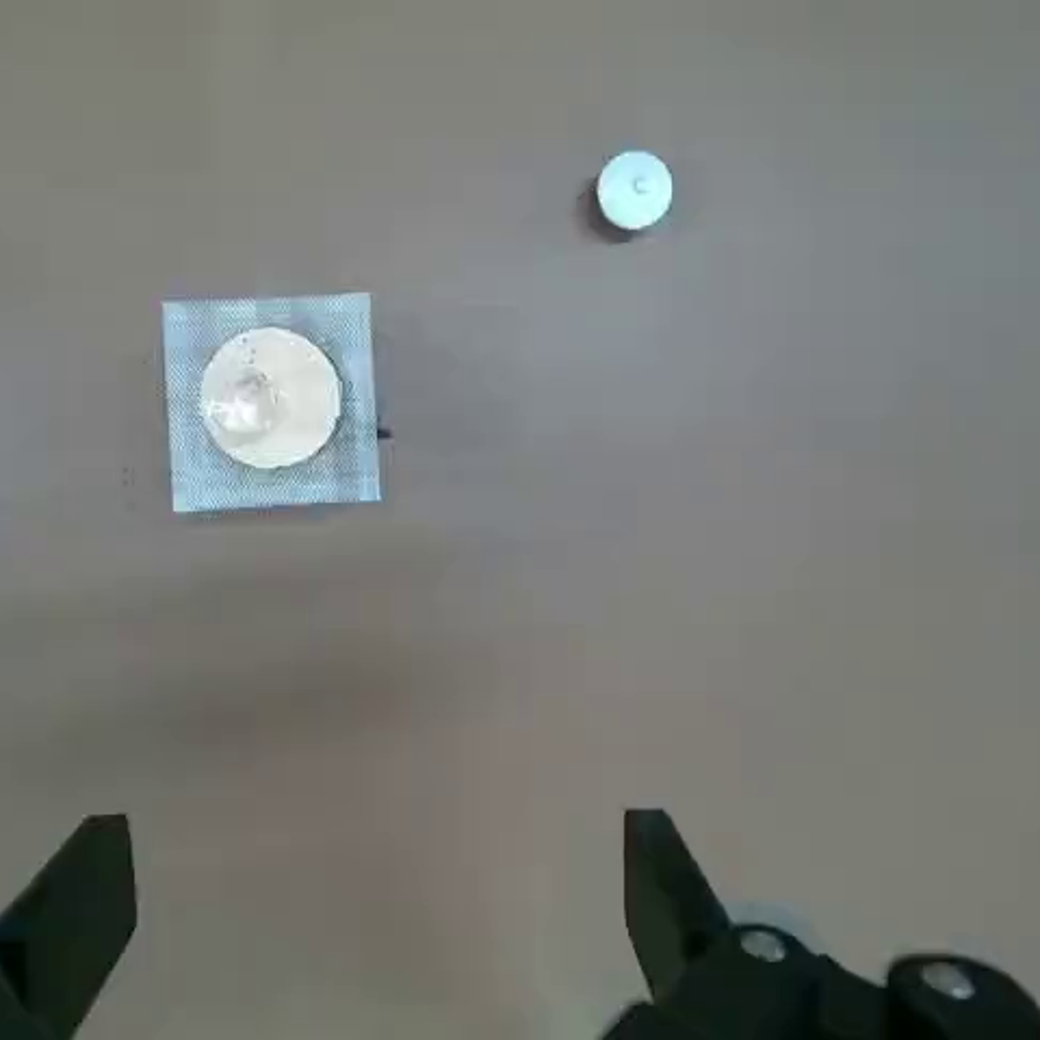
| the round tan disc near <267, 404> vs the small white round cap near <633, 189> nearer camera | round tan disc |
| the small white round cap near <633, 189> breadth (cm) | 5 |
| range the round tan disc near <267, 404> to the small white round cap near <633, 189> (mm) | 295 |
